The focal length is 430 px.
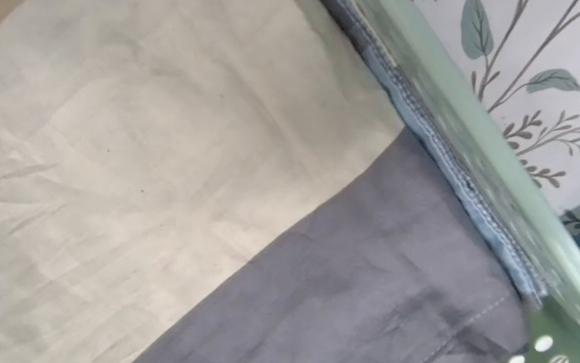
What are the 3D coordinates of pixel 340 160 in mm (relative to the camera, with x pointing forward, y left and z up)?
(183, -23, 8)

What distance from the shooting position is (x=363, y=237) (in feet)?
0.595

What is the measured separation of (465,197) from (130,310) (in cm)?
14.5

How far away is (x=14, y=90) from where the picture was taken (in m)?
0.169

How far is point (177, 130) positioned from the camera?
168 mm

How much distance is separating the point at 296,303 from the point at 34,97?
0.115m

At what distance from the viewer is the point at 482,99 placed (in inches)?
7.49

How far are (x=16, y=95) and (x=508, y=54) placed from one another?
0.195 metres

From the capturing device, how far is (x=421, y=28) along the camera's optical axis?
0.118m

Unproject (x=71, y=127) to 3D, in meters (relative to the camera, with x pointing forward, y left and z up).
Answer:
(0.168, 0.073, 0.017)

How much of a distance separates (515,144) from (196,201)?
0.477ft

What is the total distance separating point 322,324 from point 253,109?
87mm

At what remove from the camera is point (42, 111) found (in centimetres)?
16.8

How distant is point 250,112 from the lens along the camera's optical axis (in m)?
0.175

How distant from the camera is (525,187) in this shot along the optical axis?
0.377ft

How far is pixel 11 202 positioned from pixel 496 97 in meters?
0.200

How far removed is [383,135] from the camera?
7.34 inches

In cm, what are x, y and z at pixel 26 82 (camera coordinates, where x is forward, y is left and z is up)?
(16.9, 8.6, 3.1)
